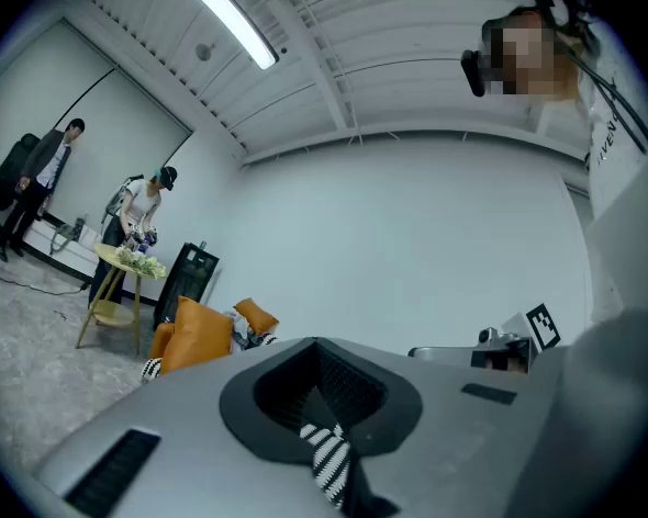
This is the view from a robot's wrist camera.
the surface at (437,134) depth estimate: 1.29 m.
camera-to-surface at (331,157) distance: 1.74 m.
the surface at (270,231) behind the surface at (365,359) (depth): 1.52 m.
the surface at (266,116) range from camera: 1.74 m.
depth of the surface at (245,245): 1.69 m.
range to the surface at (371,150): 1.53 m.
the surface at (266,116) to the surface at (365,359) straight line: 2.69 m.
